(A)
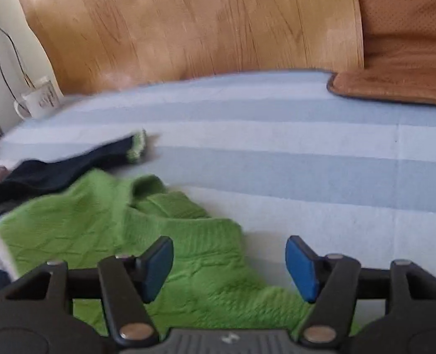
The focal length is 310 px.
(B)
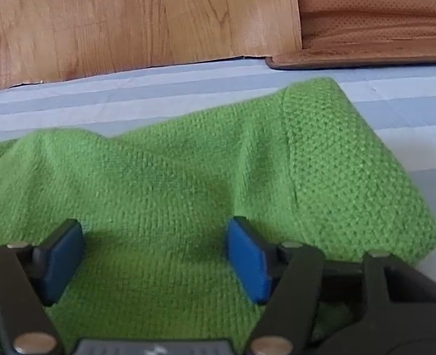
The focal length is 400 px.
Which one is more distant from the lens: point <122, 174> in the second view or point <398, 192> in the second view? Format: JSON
{"answer": "point <122, 174> in the second view"}
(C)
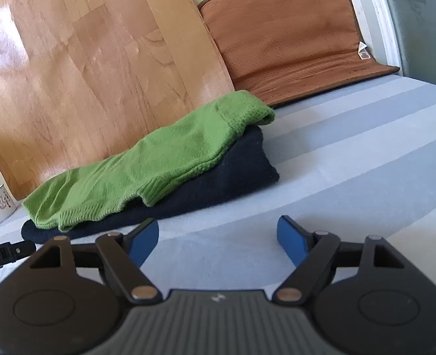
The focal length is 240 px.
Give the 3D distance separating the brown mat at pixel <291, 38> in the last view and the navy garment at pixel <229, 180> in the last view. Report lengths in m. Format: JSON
{"answer_m": 0.379}
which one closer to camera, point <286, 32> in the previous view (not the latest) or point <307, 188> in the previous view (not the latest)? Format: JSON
{"answer": "point <307, 188> in the previous view (not the latest)"}
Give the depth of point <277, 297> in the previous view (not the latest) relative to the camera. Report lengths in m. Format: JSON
{"answer_m": 0.076}
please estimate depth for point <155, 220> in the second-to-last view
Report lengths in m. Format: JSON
{"answer_m": 0.147}
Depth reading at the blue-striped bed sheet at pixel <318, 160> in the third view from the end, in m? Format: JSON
{"answer_m": 0.304}
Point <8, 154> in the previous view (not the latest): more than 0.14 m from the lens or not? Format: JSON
{"answer": true}
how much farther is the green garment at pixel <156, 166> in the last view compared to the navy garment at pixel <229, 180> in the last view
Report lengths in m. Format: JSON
{"answer_m": 0.049}
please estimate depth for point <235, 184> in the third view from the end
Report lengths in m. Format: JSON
{"answer_m": 0.315}
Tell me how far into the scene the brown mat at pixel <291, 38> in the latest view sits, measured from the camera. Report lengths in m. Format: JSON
{"answer_m": 0.416}
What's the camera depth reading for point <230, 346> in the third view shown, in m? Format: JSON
{"answer_m": 0.041}
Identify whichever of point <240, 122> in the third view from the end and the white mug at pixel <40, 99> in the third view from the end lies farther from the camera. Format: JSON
{"answer": "white mug at pixel <40, 99> in the third view from the end"}
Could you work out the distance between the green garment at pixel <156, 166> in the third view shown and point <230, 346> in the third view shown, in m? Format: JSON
{"answer_m": 0.217}
